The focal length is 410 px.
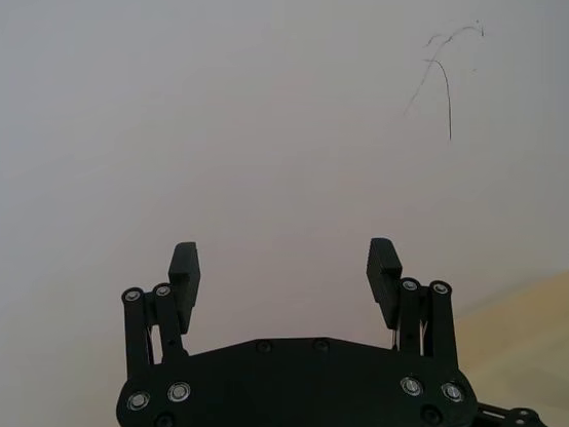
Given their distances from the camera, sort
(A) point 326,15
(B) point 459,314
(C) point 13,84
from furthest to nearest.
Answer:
(B) point 459,314, (A) point 326,15, (C) point 13,84

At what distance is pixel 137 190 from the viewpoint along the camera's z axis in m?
0.39

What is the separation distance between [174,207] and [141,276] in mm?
76

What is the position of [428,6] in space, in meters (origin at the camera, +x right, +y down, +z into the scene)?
(0.185, -0.265, 0.512)

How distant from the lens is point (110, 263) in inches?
15.26

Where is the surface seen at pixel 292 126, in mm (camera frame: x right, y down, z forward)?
(8, -97, 450)

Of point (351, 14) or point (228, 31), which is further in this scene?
point (351, 14)

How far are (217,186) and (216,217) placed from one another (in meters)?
0.03

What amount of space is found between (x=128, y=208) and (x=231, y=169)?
111 millimetres

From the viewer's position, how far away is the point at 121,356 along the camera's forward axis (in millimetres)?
397

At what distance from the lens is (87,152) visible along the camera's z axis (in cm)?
36.6

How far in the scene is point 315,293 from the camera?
1.590 feet

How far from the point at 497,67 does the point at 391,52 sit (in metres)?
0.19

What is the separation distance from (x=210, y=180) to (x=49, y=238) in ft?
0.52

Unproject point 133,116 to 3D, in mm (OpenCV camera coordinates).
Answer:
(-145, -93, 378)

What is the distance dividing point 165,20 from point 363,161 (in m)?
0.28

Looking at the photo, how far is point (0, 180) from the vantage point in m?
0.34

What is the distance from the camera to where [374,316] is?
0.52 meters

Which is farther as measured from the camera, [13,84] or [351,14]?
[351,14]

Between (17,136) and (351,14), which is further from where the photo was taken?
(351,14)

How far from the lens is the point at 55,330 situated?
371 mm

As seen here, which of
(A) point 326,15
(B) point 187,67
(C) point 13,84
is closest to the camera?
(C) point 13,84

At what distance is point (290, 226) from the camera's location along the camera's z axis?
0.47 m
